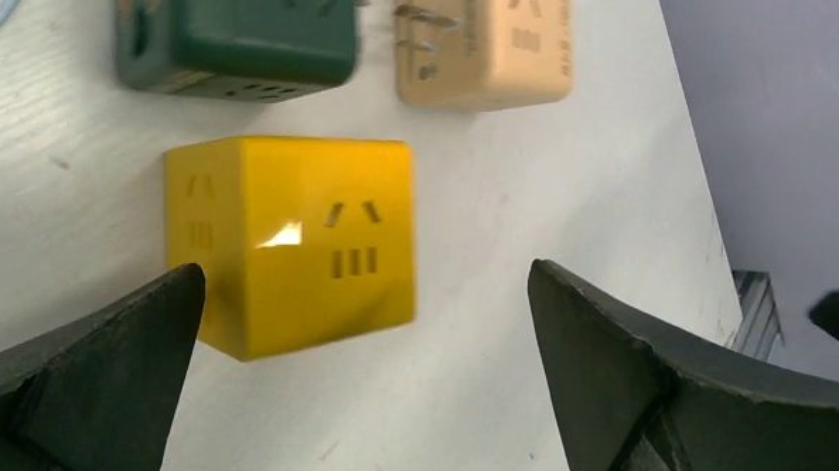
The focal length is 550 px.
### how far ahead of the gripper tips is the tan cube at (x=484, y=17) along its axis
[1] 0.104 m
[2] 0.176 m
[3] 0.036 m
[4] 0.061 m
1

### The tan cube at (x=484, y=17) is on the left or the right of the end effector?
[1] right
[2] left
1

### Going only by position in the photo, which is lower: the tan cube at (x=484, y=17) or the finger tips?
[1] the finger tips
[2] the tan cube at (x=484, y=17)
1

